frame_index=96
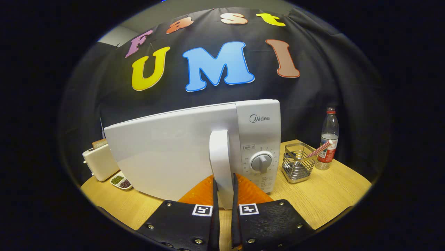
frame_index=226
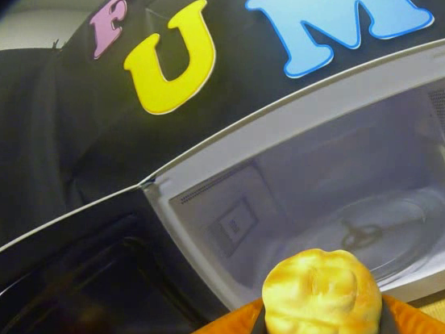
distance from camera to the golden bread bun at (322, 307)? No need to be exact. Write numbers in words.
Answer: nine centimetres
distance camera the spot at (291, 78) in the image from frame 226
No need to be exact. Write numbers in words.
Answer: fifty-one centimetres
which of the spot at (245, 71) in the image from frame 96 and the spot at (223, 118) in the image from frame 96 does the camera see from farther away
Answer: the spot at (245, 71) in the image from frame 96
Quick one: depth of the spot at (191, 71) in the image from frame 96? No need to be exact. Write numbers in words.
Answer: forty-nine centimetres
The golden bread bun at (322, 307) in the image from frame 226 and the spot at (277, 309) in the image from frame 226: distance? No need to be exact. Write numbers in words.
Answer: two centimetres
